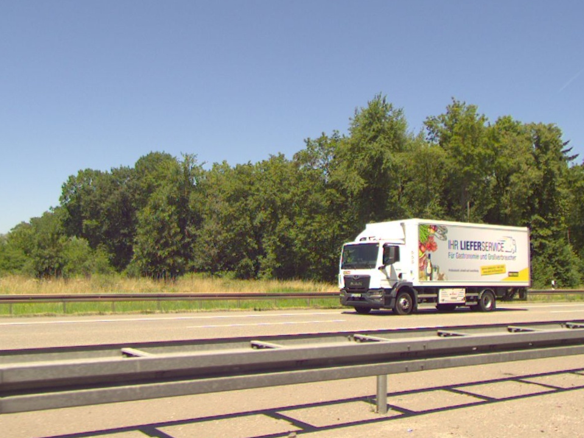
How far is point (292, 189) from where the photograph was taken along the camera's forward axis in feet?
215

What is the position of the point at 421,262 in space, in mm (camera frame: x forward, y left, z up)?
(24714, -5025, -1712)

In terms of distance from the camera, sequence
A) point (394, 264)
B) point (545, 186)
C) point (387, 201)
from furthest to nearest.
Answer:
1. point (545, 186)
2. point (387, 201)
3. point (394, 264)

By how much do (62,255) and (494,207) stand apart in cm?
5542

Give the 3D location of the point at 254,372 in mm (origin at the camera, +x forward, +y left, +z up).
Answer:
(4766, 302, -1186)

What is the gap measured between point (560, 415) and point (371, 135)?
52317 millimetres

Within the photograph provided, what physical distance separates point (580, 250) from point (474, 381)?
76.8m

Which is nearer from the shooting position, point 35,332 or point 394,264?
point 35,332

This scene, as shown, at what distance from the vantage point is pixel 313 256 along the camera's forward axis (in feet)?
203

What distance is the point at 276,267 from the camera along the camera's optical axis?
7251 centimetres

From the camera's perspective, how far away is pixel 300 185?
65.7m

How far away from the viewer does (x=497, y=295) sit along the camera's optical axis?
2775 centimetres

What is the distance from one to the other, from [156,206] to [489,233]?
50.5m

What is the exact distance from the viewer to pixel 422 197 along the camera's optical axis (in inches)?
2970

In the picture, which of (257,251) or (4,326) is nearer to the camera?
(4,326)

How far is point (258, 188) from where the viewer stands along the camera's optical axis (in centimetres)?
6785

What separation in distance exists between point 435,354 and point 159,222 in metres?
67.4

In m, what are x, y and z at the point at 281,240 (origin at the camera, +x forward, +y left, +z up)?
(73.06, 1.43, -2.49)

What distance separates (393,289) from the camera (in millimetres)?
24079

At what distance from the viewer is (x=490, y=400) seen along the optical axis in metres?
6.60

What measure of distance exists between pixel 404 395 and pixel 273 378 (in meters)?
2.37

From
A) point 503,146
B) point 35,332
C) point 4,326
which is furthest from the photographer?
point 503,146

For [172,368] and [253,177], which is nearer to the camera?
[172,368]
